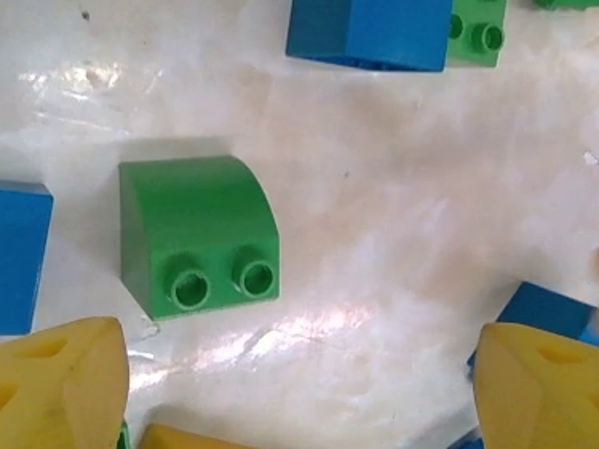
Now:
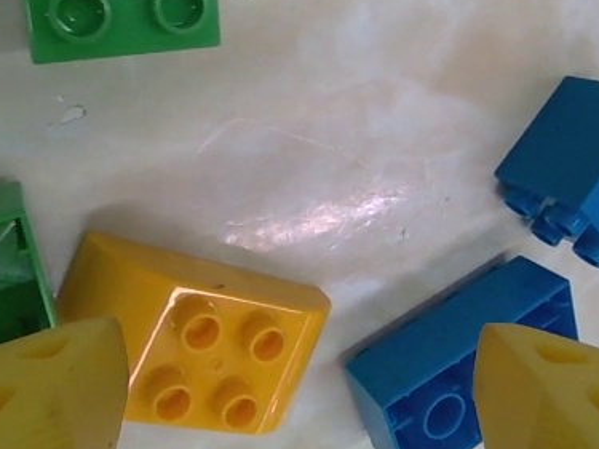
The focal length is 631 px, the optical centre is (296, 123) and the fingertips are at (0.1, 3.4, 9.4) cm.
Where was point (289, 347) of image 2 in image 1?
out of view
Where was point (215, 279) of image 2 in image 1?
out of view
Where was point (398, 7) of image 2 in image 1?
[395, 235]
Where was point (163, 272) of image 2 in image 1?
out of view
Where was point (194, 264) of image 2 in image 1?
out of view
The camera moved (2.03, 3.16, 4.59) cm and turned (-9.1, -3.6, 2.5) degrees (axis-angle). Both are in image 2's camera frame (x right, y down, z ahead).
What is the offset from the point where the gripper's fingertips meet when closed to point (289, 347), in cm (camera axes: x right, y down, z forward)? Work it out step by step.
Match in image 1: out of view, so can't triangulate
Estimated depth: about 14.2 cm
Right of the camera = (x - centre x) * depth / focal length = (289 - 296) * 14.2 / 631 = -0.2 cm
Down from the camera = (y - centre y) * depth / focal length = (347 - 123) * 14.2 / 631 = 5.0 cm
From the fingertips = (right, down, depth) - fingertips = (-0.2, 5.0, 14.2) - (0.1, 3.4, 9.4) = (-0.3, 1.6, 4.8) cm
Would closing now pinch that exact spot? no
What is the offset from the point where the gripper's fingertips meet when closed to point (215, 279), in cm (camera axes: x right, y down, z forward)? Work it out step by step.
Match in image 1: out of view, so can't triangulate
Estimated depth: about 13.8 cm
Right of the camera = (x - centre x) * depth / focal length = (215 - 296) * 13.8 / 631 = -1.8 cm
Down from the camera = (y - centre y) * depth / focal length = (279 - 123) * 13.8 / 631 = 3.4 cm
From the fingertips = (right, down, depth) - fingertips = (-1.8, 3.4, 13.8) - (0.1, 3.4, 9.4) = (-1.9, 0.0, 4.4) cm
Would closing now pinch that exact spot? no
